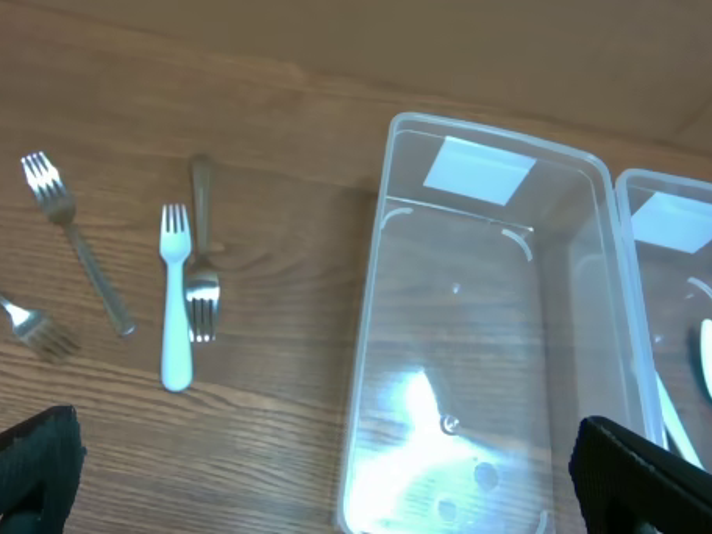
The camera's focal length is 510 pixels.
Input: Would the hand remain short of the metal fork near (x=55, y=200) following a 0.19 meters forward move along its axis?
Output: yes
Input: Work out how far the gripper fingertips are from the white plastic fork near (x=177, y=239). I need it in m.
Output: 0.359 meters
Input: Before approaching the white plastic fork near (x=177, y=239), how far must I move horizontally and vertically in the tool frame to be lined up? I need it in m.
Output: left: 0.129 meters, down: 0.105 meters
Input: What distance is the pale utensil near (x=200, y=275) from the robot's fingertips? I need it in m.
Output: 0.335 meters
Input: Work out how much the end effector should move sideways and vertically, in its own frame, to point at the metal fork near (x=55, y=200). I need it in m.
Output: left: 0.234 meters, down: 0.076 meters
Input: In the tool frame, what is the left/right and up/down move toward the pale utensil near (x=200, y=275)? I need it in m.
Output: left: 0.105 meters, down: 0.125 meters
